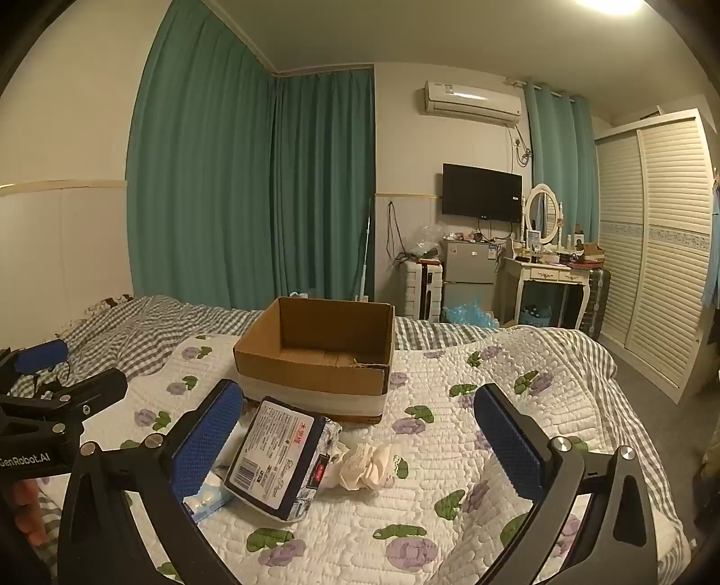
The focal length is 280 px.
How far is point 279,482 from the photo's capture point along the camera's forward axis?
0.204 metres

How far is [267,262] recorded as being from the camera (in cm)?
220.6

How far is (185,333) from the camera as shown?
0.574 meters

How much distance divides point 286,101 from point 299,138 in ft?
1.406

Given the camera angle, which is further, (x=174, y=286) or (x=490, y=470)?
(x=174, y=286)

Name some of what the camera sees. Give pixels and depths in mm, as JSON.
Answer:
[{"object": "tissue pack", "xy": [277, 455], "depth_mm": 219}, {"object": "cream scrunched cloth", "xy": [369, 466], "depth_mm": 252}, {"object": "wipes packet", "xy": [207, 495], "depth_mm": 189}]

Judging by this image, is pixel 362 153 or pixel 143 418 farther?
pixel 362 153

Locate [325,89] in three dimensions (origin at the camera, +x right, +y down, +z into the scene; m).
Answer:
(-0.301, -1.870, 1.902)

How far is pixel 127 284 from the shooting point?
79.9 cm

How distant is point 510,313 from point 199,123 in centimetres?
250.8

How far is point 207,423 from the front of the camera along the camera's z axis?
0.082 m

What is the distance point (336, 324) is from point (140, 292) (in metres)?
0.997

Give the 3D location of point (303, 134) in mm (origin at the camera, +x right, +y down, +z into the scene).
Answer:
(-482, -1441, 2032)

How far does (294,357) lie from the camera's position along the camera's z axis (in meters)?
0.499

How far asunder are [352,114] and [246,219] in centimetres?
124.3

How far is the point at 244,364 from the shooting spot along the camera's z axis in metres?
0.344

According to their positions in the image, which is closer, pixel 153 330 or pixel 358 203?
pixel 153 330

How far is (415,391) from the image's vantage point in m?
0.433
